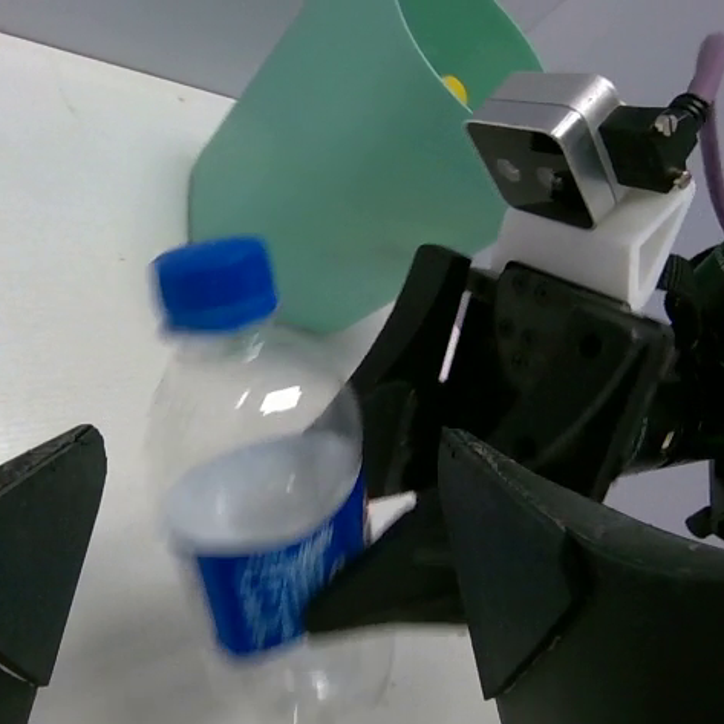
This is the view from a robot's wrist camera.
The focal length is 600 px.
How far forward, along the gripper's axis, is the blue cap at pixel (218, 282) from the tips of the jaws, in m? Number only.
0.027

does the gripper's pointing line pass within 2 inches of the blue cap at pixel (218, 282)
Yes

